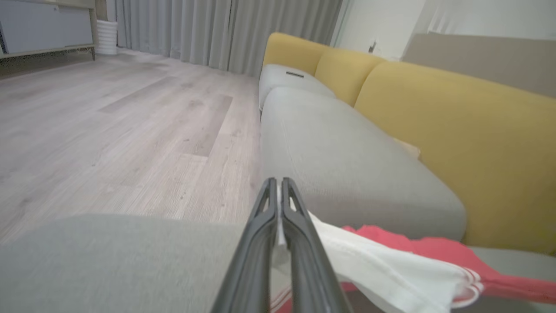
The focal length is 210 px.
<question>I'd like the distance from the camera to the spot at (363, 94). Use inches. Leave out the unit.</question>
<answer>54.8</answer>
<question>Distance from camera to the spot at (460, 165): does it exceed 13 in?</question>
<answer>yes</answer>
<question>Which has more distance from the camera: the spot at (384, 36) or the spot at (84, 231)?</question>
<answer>spot at (384, 36)</answer>
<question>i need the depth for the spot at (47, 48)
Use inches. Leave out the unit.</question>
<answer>60.5</answer>
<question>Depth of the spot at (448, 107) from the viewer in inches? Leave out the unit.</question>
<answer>30.4</answer>
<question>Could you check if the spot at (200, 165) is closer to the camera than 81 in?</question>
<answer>yes</answer>
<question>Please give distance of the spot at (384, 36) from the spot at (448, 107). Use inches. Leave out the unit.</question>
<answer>55.0</answer>
